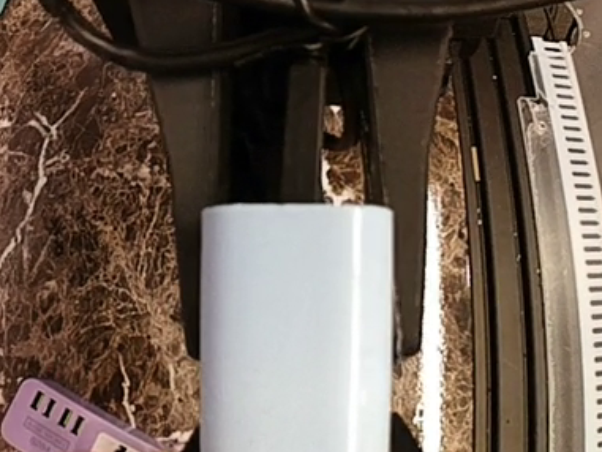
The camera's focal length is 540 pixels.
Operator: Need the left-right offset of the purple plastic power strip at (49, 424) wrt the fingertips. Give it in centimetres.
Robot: 15.1cm left.
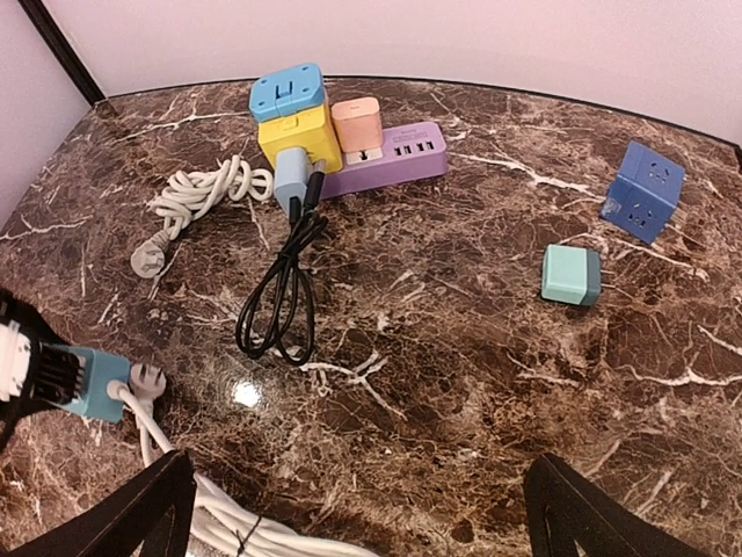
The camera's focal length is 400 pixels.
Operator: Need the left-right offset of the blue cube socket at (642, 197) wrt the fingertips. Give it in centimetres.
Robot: 23.4cm right.
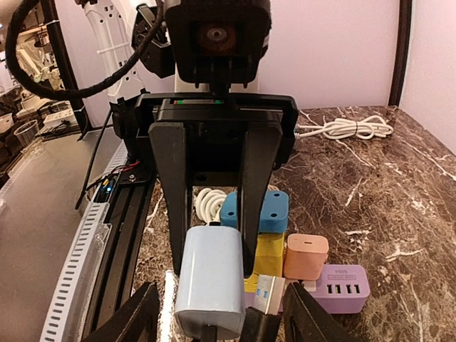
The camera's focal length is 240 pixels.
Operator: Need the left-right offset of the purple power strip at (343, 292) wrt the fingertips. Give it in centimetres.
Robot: 12.5cm right.
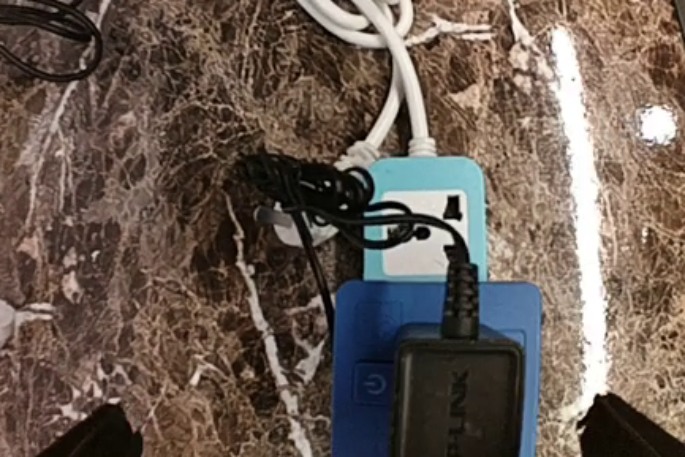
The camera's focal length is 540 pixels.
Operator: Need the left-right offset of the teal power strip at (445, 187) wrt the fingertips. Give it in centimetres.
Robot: 3.5cm right.
